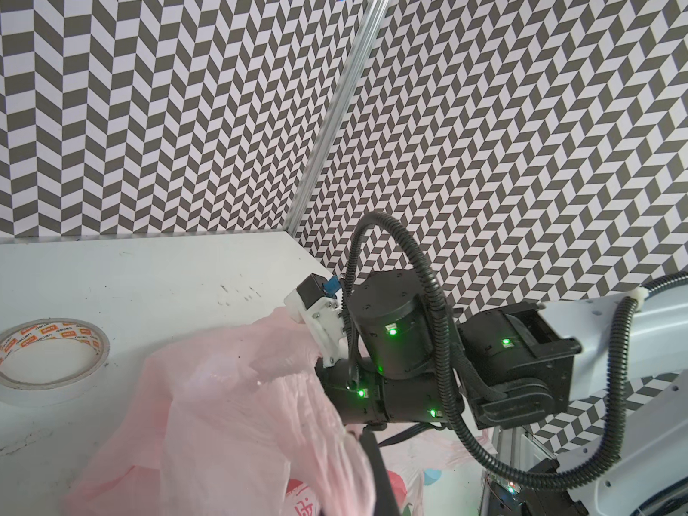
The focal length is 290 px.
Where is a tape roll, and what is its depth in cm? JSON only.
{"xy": [11, 391], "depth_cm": 26.5}
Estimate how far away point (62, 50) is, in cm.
34.6
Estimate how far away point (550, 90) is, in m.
0.53
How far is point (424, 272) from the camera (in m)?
0.18
